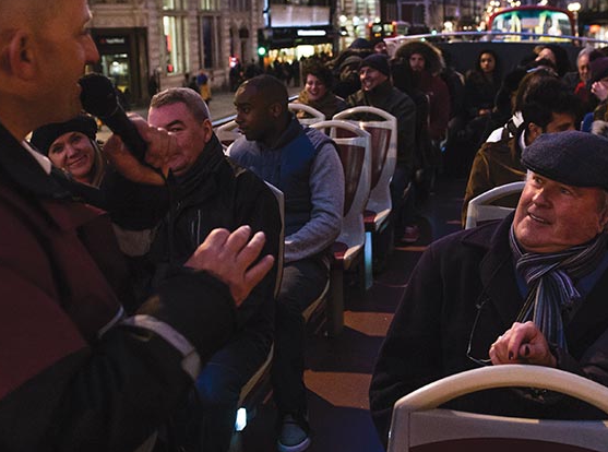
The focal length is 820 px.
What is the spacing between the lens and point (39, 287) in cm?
151

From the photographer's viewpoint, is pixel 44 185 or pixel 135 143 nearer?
pixel 44 185

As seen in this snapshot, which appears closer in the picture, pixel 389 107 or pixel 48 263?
pixel 48 263

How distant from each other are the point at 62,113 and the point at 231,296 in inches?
20.6

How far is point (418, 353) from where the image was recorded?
281cm

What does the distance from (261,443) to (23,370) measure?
3.13 meters

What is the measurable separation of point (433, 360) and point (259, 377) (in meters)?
1.20

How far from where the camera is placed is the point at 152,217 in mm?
2372

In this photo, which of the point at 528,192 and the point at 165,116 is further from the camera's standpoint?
the point at 165,116

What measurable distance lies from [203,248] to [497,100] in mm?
7299

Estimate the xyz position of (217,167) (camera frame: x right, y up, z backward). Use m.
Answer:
(-0.41, 0.28, -3.98)

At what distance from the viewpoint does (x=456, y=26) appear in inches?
2228

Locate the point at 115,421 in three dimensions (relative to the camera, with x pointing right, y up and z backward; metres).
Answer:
(-0.33, -0.34, -1.50)

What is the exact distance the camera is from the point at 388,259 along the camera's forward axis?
7.54 m

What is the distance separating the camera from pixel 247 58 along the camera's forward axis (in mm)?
49862

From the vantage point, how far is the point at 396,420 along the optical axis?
6.64ft

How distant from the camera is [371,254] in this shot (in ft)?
22.8

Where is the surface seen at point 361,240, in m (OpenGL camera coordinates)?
(0.44, -0.11, -6.22)

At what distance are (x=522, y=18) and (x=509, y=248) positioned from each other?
890 inches

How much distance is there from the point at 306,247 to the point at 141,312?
10.8 feet

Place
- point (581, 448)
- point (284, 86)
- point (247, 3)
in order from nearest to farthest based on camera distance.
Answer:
1. point (581, 448)
2. point (284, 86)
3. point (247, 3)

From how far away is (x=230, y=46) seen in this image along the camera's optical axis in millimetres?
47072

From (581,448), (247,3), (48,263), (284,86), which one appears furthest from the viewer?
(247,3)
